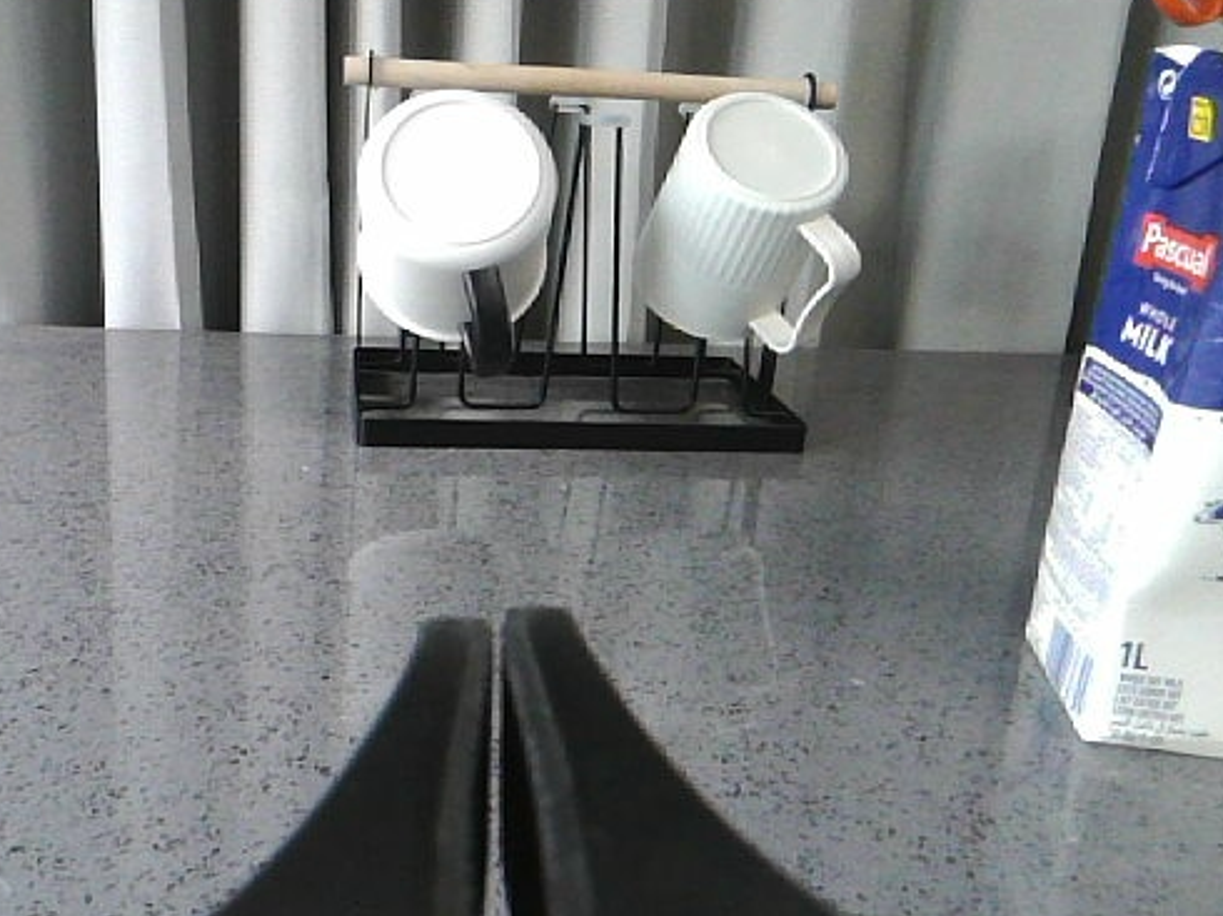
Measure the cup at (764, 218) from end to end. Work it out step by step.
Physical span ≈ 11.9 cm
Edges: (710, 340), (812, 112)
Span in pixels = √((812 - 710)² + (340 - 112)²) = 250 px
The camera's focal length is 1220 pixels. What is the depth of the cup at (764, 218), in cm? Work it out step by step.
Depth = focal length · physical span / span in pixels = 1220 · 11.9 / 250 = 58.1 cm
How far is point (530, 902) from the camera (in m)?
0.081
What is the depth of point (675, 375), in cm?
71.8
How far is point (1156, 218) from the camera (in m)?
0.376
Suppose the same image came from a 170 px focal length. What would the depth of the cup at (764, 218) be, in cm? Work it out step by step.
Depth = focal length · physical span / span in pixels = 170 · 11.9 / 250 = 8.1 cm
